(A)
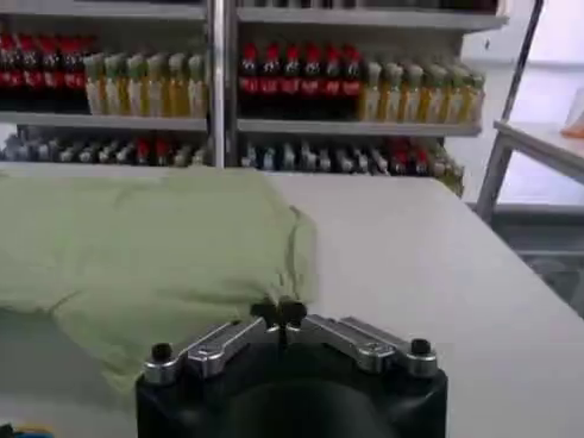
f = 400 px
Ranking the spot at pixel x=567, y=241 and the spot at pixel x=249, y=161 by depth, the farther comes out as the spot at pixel x=567, y=241.
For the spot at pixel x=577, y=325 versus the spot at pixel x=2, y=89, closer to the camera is the spot at pixel x=577, y=325.
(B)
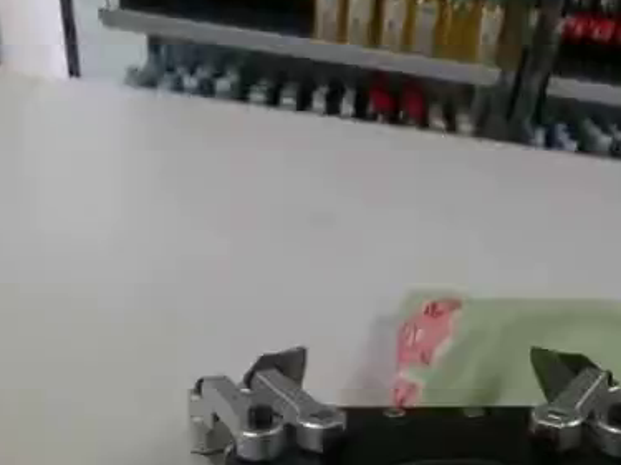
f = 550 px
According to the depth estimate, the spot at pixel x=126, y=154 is forty-five centimetres from the camera.
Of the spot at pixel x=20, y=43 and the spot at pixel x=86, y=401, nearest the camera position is the spot at pixel x=86, y=401.
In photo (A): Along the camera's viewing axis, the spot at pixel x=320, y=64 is one hundred thirty-nine centimetres out.
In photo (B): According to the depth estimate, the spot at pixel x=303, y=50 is one hundred twenty-one centimetres from the camera.
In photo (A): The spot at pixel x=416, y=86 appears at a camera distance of one hundred forty-one centimetres.
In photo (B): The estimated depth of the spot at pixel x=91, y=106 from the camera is fifty-three centimetres.
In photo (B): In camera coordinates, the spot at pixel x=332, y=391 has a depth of twenty-six centimetres.
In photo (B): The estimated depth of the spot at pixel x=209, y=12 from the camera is one hundred twenty-two centimetres.
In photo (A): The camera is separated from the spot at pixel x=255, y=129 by one hundred forty-one centimetres.
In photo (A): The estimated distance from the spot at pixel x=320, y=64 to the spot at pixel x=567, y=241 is one hundred eighty-two centimetres.
